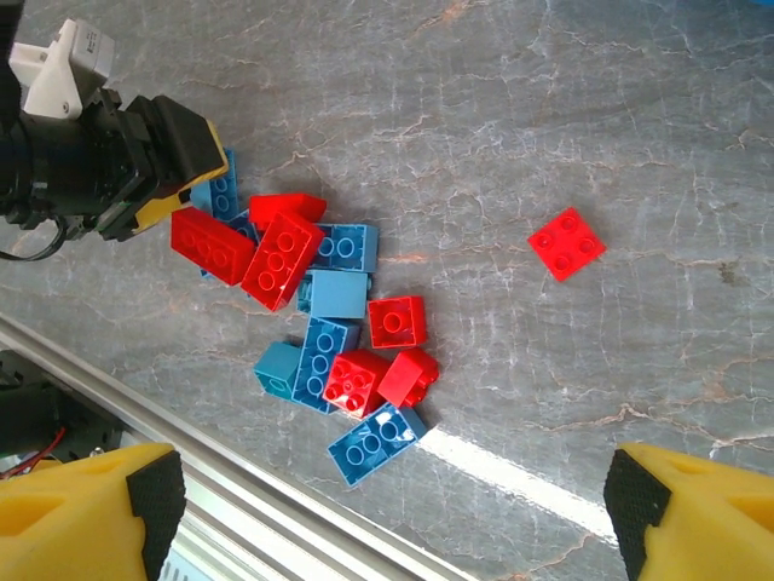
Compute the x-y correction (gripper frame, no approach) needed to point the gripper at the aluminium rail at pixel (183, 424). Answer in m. Left 0.185 metres, down 0.218 metres.
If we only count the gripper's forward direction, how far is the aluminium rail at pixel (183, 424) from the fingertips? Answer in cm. Approximately 25.1 centimetres.
